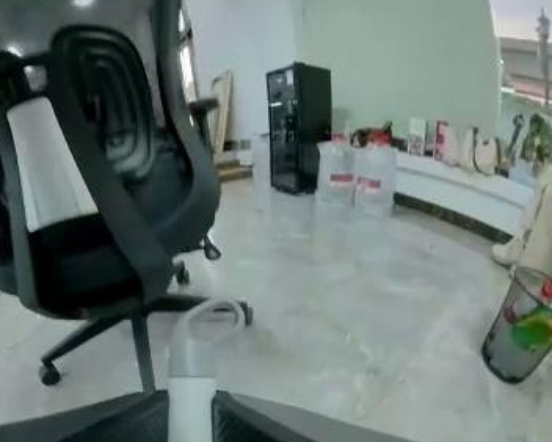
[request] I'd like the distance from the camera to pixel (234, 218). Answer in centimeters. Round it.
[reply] 169 cm
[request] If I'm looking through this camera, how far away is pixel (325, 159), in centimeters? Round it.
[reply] 187 cm
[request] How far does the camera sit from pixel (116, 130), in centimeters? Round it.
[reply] 32 cm
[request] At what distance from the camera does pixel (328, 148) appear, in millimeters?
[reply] 1837 mm
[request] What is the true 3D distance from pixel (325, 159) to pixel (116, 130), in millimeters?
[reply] 1694 mm
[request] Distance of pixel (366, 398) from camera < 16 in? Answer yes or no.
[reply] no
